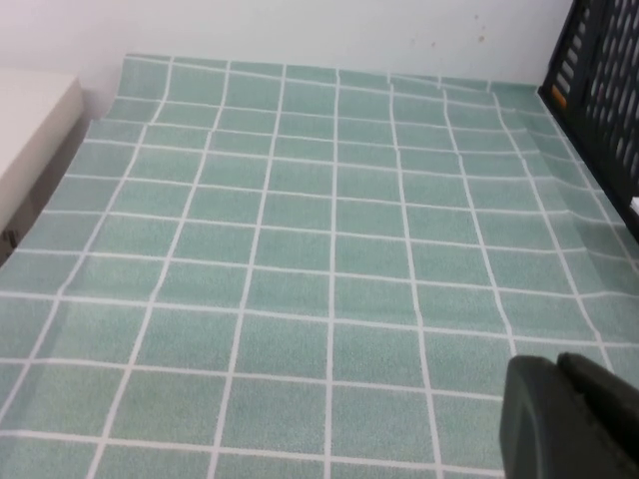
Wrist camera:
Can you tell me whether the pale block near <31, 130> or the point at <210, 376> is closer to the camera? the point at <210, 376>
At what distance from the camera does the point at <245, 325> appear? 0.342m
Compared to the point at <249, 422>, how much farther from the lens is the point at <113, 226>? 0.104m
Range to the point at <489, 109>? 0.569m
